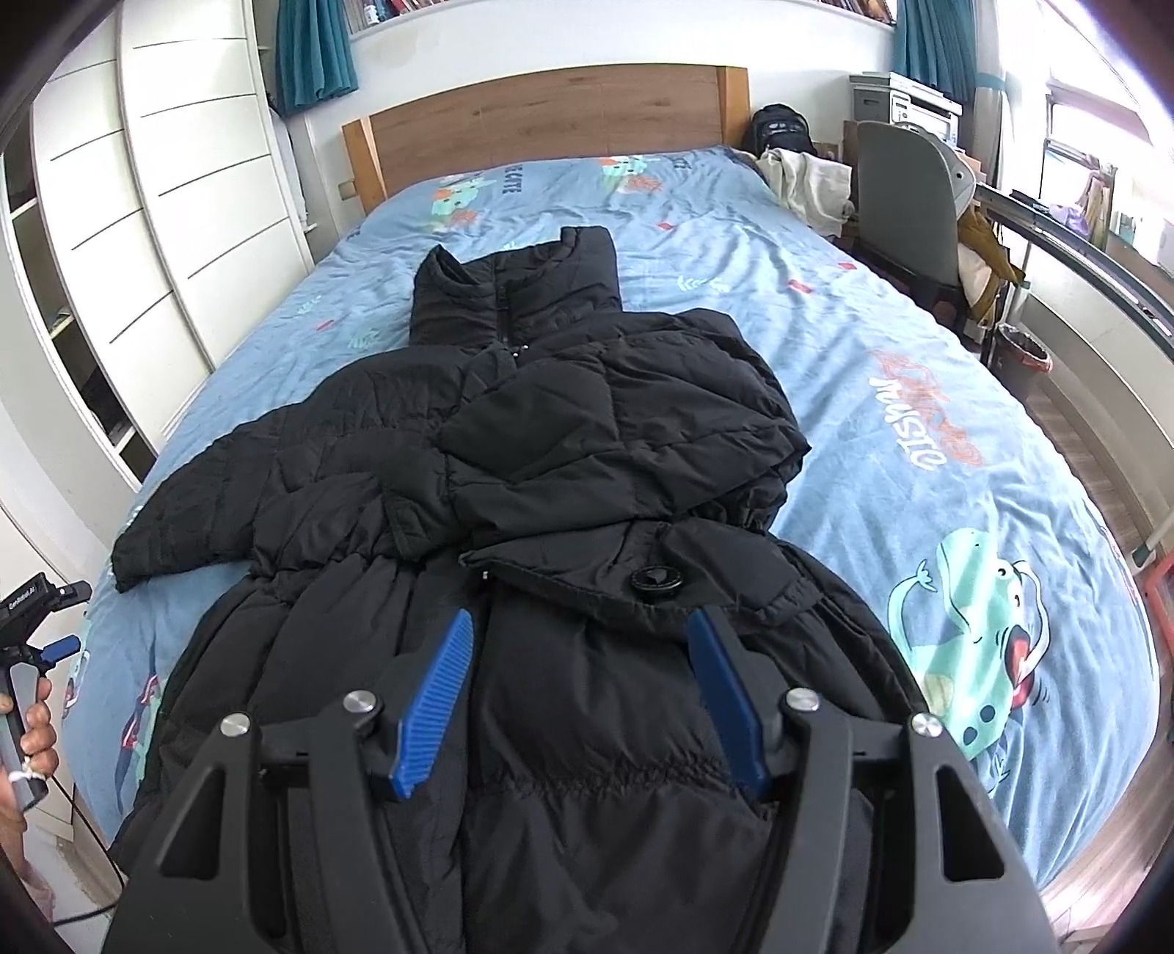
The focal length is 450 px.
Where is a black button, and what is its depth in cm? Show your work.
Pixel: (655, 580)
Endpoints: (632, 587), (682, 577)
Size in the image = √((682 - 632)² + (587 - 577)²) = 51 px
Physical size ≈ 2.8 cm
Distance from the camera = focal length × physical size / size in the image = 450 × 2.8 / 51 = 24.7 cm
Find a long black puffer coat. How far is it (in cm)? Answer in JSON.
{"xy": [573, 470], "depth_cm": 29.2}
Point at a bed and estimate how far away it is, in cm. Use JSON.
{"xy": [954, 412], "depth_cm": 38.5}
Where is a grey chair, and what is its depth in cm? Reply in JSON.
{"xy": [910, 206], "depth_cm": 81.1}
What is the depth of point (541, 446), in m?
0.310
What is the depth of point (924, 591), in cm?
25.9
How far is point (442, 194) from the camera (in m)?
1.210
